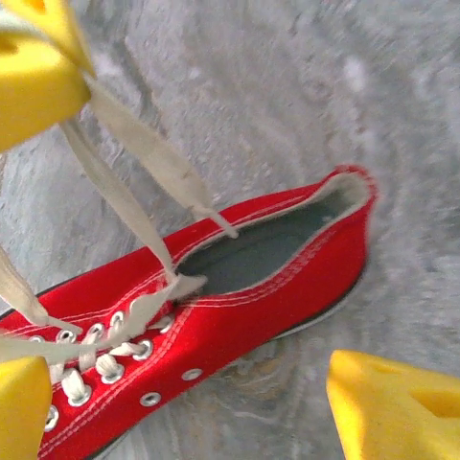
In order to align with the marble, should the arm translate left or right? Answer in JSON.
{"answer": "right"}
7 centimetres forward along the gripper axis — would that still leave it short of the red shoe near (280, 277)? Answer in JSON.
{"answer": false}
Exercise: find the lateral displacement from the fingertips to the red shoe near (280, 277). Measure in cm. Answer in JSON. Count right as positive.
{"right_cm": 3.6}
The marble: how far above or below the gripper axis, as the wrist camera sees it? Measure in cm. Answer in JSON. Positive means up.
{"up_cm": 4.9}
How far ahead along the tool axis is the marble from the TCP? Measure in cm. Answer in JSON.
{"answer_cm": 20.8}
